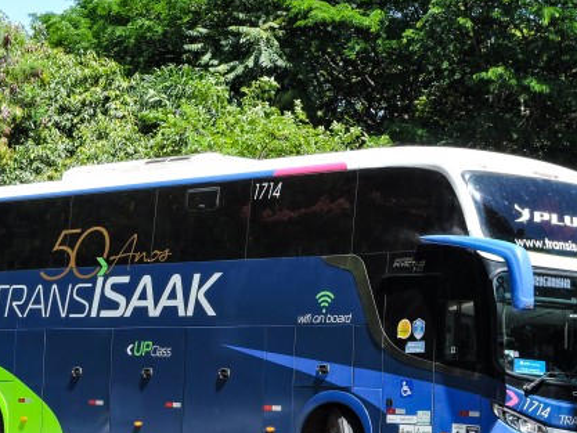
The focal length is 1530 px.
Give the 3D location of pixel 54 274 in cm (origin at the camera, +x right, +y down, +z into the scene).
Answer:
(-347, 86, 2260)

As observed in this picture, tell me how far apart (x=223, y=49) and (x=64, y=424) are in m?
19.0

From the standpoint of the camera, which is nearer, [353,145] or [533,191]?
[533,191]

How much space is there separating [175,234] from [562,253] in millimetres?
5654

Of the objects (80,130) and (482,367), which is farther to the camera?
(80,130)

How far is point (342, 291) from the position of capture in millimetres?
18868

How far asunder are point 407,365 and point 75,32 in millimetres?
27671

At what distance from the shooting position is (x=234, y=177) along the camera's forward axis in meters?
20.6

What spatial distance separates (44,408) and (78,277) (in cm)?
204

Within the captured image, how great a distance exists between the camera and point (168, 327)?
2105cm

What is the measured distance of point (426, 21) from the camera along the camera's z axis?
111ft

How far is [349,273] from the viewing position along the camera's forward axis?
18.8 m

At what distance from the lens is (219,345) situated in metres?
20.4

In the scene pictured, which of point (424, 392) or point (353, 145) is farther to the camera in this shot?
point (353, 145)

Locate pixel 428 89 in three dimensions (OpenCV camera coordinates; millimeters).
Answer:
(3590, -3271, 39262)

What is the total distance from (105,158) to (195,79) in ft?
12.7

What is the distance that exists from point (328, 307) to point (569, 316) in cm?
302

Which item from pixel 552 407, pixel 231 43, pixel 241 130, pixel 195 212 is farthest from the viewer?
pixel 231 43

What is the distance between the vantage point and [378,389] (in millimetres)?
18420

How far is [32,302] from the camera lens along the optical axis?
2285 cm

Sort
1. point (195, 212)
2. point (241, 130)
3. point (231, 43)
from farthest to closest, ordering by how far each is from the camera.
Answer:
point (231, 43), point (241, 130), point (195, 212)

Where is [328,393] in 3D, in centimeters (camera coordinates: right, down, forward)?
(50, 220, 1894)

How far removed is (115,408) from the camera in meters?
21.7
